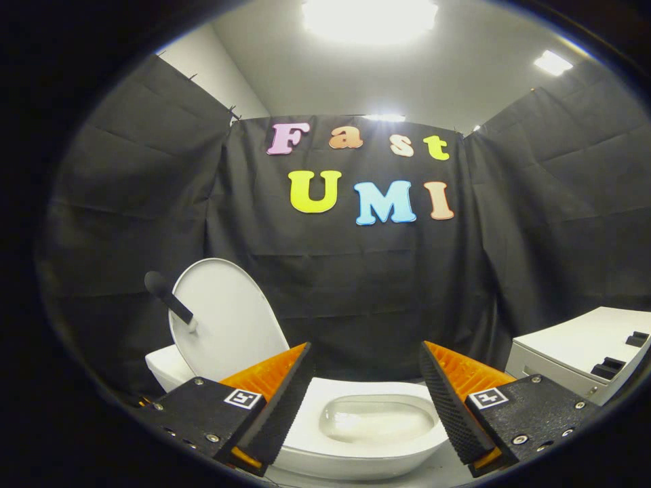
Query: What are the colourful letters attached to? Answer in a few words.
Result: The black cloth backdrop
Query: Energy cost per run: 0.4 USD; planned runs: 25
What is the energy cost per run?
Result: The energy cost per run is 0.4 USD.
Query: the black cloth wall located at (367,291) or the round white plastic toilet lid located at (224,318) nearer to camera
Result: round white plastic toilet lid
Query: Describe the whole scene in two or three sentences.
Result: A wide-angle view shows a white toilet with its lid raised, standing in a space enclosed by black cloth. Colourful letters on the back cloth spell "Fast UMI", and bright lights shine from the ceiling. Two black and orange gripper fingers reach in from the bottom of the view.
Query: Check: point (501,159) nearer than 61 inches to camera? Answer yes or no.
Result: Yes
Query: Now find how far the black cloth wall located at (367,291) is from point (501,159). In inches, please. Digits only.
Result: 48.5
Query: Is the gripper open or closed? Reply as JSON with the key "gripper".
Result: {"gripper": "open"}
